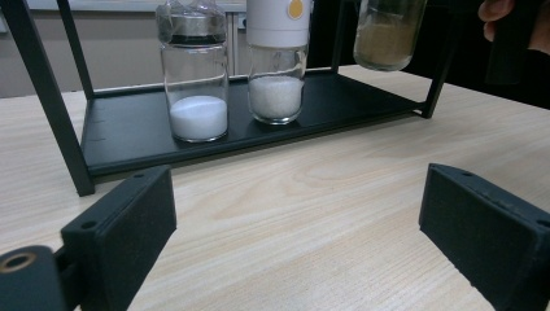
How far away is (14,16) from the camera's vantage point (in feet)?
0.48

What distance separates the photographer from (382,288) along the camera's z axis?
14.7 cm

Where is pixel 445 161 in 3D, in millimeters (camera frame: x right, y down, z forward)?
(164, 5, 269)

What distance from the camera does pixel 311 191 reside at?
0.723 feet

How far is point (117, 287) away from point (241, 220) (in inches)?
4.92

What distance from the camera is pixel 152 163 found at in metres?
0.23

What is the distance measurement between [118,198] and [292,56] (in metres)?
0.23

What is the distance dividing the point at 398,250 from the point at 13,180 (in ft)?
0.94

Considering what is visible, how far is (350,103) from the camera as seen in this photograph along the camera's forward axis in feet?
1.23

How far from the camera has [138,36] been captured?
4.615ft

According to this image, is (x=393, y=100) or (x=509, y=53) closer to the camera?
(x=509, y=53)

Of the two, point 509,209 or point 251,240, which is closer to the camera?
point 509,209

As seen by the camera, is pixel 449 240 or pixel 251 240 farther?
pixel 251 240

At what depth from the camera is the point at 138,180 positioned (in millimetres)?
84

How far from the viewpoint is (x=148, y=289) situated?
0.14 metres

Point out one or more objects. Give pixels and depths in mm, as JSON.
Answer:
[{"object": "black rack", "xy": [123, 139], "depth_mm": 263}, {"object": "pale wood-grain table", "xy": [310, 207], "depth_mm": 203}]

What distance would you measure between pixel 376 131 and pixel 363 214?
0.15 metres

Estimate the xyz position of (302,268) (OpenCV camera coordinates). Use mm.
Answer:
(16, 63, 157)
